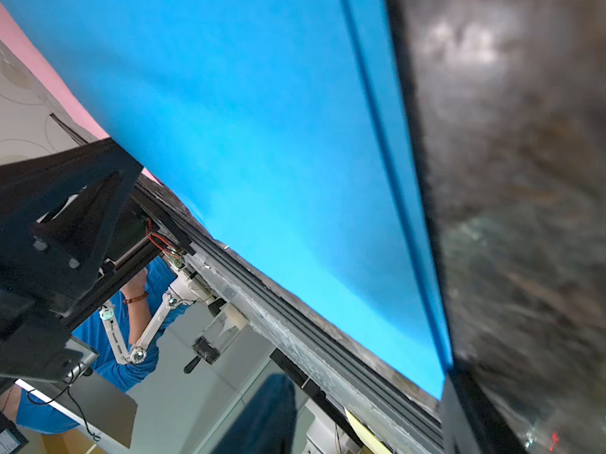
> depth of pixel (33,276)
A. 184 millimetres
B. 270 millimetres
A. 184 millimetres
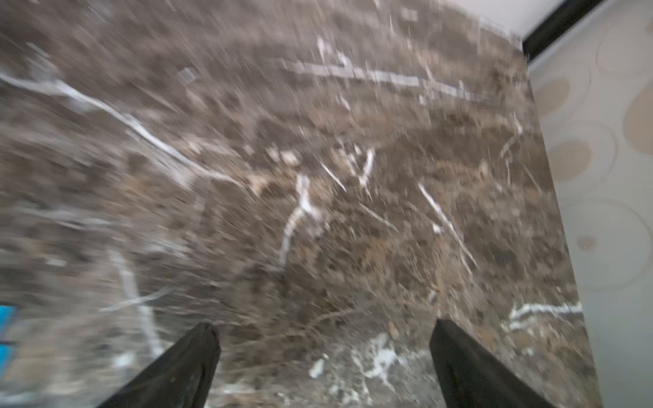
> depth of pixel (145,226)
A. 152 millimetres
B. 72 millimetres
A. 152 millimetres
